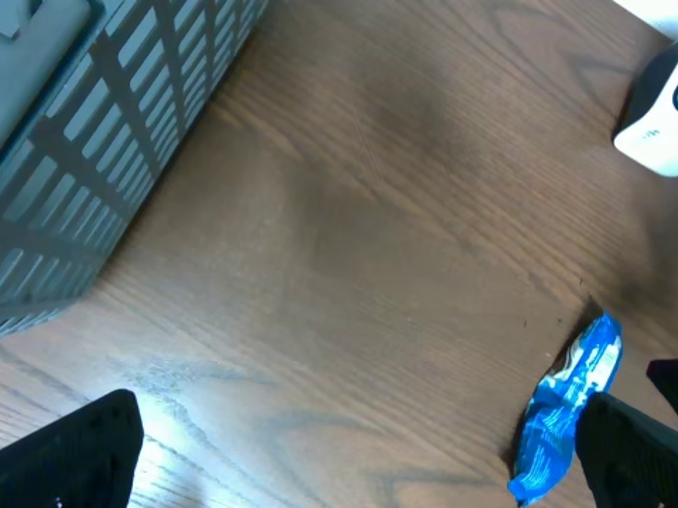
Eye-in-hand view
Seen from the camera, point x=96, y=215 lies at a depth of 26.1 centimetres.
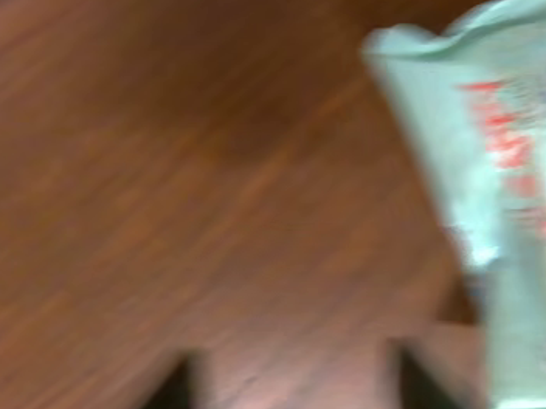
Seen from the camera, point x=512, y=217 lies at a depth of 12.3 centimetres.
